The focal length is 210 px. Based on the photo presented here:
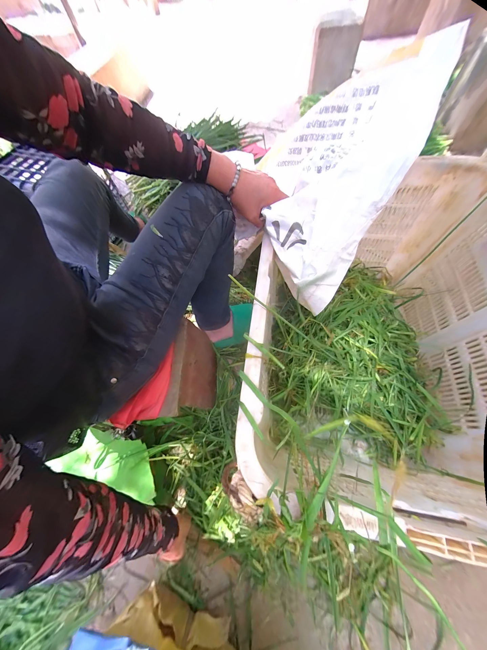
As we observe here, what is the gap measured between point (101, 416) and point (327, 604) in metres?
0.57

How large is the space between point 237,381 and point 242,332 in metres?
0.15

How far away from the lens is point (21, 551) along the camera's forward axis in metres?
0.15

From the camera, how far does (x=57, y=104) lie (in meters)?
0.21

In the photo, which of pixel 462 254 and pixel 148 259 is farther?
pixel 462 254

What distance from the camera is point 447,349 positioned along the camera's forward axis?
491 mm

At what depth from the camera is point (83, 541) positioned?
0.726 ft

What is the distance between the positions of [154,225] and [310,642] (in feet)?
2.69

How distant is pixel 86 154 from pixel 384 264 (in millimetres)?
817

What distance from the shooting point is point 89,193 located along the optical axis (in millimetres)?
483

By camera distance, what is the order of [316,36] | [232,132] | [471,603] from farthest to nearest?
[316,36] → [232,132] → [471,603]

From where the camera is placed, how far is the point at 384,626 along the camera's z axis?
40.3 centimetres

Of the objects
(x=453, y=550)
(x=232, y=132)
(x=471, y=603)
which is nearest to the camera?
(x=453, y=550)

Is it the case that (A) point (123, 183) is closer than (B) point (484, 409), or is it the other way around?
(B) point (484, 409)

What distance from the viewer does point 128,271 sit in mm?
314

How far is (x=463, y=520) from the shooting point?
0.810 ft

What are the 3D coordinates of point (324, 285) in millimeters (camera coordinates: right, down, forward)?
(140, -68, 356)

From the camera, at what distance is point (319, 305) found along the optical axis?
1.247ft

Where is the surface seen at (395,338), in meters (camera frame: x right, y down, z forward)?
(0.426, 0.038, 0.582)

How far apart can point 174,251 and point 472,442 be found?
65.9cm

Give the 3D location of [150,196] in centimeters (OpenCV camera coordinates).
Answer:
(-25.4, -35.2, 56.9)

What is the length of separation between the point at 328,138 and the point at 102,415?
2.083ft

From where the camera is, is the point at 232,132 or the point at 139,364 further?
the point at 232,132
